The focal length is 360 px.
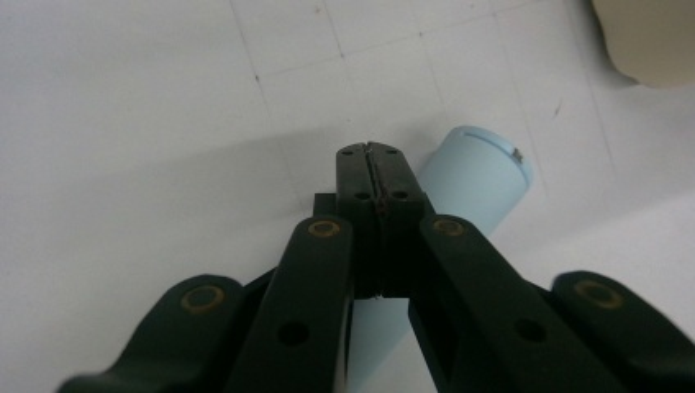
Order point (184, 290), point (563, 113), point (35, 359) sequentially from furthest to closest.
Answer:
point (563, 113) > point (35, 359) > point (184, 290)

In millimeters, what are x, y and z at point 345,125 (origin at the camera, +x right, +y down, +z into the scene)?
(-1, -25, 124)

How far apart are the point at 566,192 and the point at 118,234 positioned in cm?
16.2

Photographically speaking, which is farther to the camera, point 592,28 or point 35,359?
point 592,28

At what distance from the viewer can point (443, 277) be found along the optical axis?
61 mm

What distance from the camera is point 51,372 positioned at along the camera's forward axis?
0.366 feet

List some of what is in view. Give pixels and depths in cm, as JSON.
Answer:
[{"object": "handle", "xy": [479, 176], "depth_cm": 10.6}]

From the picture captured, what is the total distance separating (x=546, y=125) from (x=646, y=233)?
6.4cm

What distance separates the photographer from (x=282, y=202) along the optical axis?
0.122m

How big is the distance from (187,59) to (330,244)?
0.087m

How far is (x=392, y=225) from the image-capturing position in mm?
76

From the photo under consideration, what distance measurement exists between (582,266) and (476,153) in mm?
78

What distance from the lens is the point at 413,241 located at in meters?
0.077

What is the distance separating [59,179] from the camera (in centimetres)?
11.0

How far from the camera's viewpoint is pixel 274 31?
120 millimetres

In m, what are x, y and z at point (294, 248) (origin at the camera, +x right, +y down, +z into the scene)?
(-0.010, 0.010, 0.066)

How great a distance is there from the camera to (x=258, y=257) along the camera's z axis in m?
0.121

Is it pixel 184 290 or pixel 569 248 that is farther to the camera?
pixel 569 248
